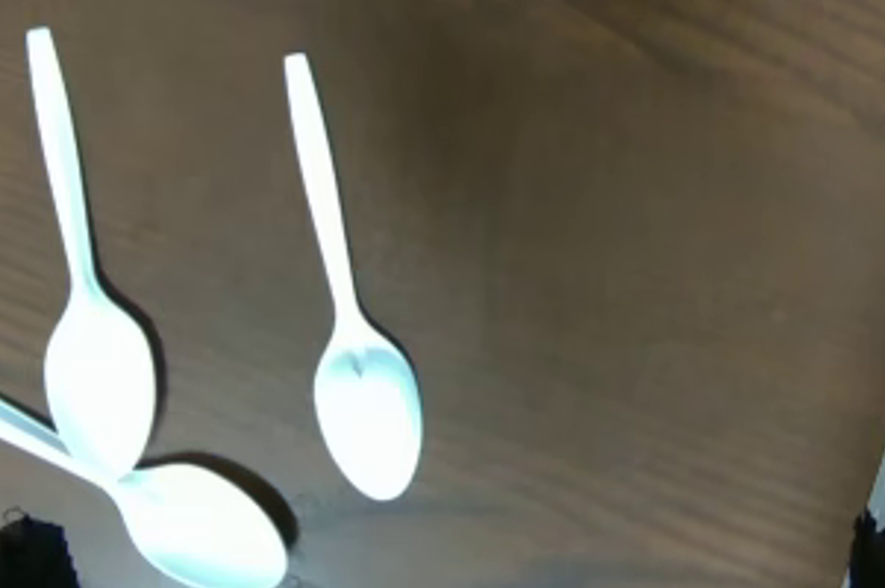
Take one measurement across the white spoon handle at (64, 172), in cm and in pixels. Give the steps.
Physical size ≈ 10.1 cm
Opposite edges: (36, 31), (88, 290)
Size in pixels = sqrt((88 - 36)^2 + (290 - 31)^2) = 264 px
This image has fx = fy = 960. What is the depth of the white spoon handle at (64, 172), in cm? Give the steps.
Distance from the camera = focal length * physical size / size in pixels = 960 * 10.1 / 264 = 36.7 cm
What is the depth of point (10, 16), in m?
0.36
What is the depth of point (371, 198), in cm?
36.3
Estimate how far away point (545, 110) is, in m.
0.37
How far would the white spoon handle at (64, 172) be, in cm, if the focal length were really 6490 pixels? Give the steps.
Distance from the camera = focal length * physical size / size in pixels = 6490 * 10.1 / 264 = 248.3 cm
